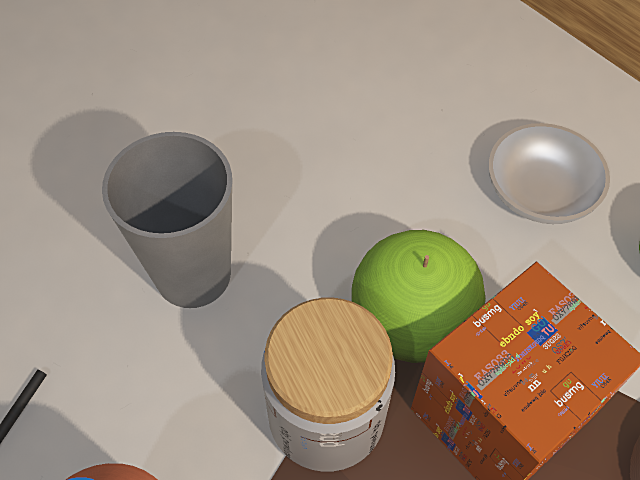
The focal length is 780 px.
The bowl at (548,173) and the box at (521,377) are 22 cm apart.
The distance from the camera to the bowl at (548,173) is 57 cm.
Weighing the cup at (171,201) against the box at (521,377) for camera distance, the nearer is the box.
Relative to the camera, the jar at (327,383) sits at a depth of 39 cm.
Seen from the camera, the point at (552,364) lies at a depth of 40 cm.
